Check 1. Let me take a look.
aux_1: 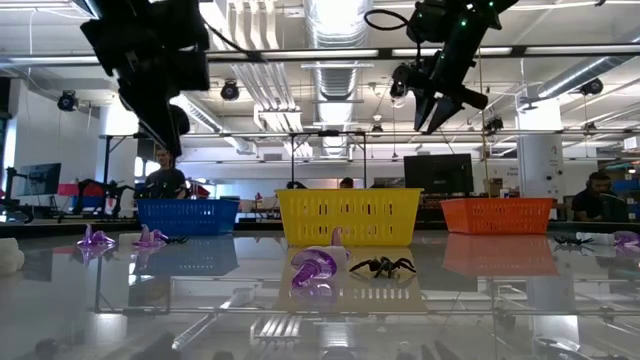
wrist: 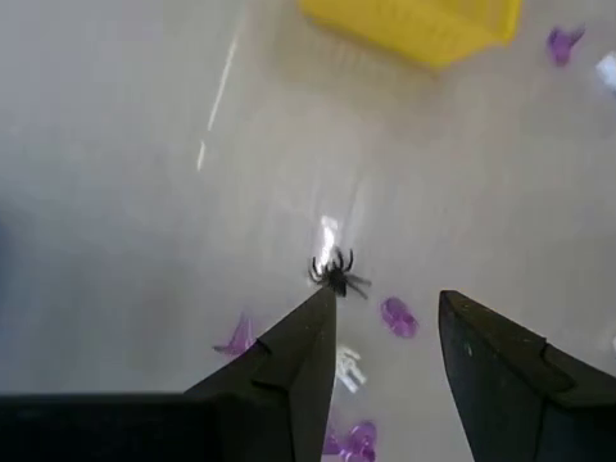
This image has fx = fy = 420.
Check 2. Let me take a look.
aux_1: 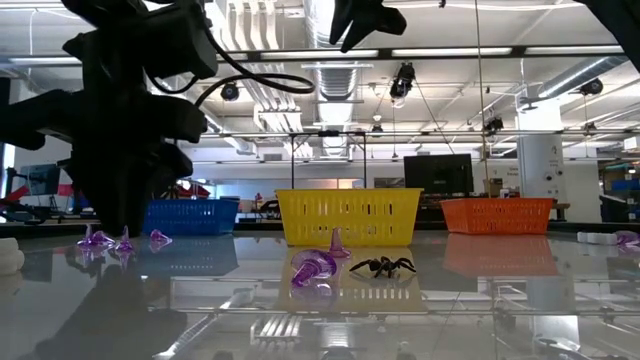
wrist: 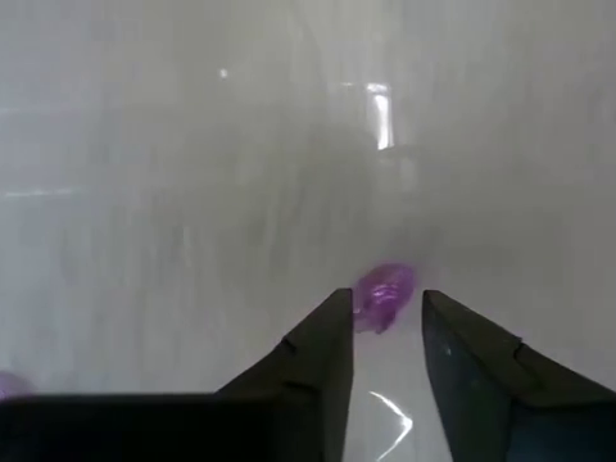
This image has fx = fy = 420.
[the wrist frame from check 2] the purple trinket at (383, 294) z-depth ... 12.0 cm
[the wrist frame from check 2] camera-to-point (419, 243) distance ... 11.8 cm
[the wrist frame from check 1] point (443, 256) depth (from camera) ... 23.2 cm
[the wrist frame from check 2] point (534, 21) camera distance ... 10.8 cm
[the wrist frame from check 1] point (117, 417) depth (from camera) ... 3.7 cm
